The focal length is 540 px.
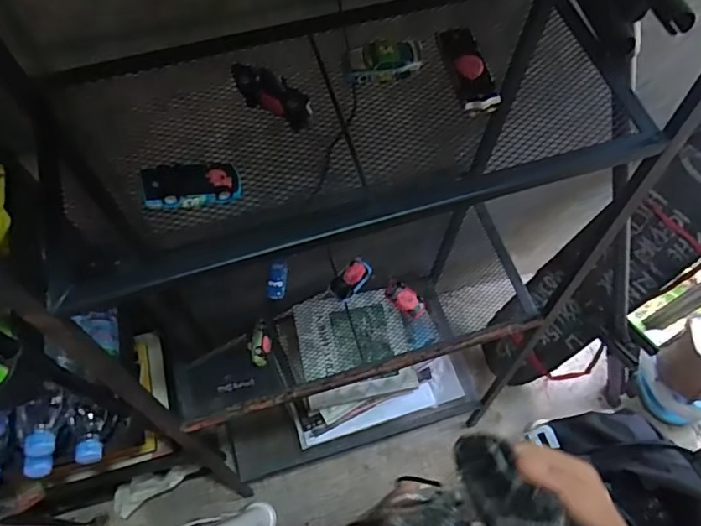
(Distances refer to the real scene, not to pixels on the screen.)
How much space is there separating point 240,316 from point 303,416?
0.248 m

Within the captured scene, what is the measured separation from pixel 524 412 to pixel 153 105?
1137mm

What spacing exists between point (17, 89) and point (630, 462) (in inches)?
34.43

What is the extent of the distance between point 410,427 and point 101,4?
97.0 centimetres

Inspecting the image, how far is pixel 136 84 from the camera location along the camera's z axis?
63.0 centimetres

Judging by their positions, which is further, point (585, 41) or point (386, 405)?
point (386, 405)

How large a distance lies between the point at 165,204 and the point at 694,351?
122.5cm

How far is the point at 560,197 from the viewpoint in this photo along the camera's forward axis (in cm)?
120.6

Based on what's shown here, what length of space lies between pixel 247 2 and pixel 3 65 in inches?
9.25

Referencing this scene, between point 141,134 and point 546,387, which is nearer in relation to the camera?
point 141,134

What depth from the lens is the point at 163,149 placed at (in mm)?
659

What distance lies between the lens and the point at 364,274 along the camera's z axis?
81.0cm

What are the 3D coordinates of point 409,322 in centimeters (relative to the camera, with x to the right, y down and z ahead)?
(12.7, 12.8, 114.9)

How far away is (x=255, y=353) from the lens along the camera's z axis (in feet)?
2.463

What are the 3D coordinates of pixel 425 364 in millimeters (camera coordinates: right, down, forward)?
(161, 218, 1152)

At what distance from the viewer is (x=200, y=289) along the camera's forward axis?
104.0 centimetres

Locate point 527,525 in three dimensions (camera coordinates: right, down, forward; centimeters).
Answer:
(7.2, 10.8, 22.0)

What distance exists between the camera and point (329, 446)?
1.169m

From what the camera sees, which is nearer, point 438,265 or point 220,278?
point 220,278

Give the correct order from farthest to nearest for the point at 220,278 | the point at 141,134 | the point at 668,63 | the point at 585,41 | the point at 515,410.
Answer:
1. the point at 515,410
2. the point at 220,278
3. the point at 668,63
4. the point at 141,134
5. the point at 585,41

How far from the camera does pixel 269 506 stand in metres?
1.236

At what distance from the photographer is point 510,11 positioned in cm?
64.3

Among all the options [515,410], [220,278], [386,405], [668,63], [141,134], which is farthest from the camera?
[515,410]
